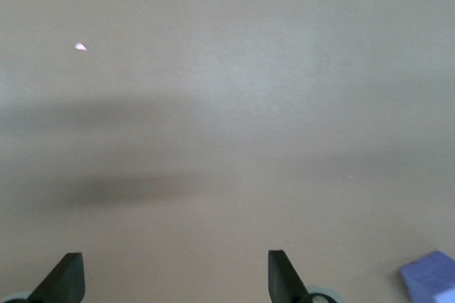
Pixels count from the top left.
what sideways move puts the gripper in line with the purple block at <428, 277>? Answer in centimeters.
Roughly 29.7cm to the right for the purple block at <428, 277>.
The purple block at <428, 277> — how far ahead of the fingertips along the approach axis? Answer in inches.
Close to 7.9in.
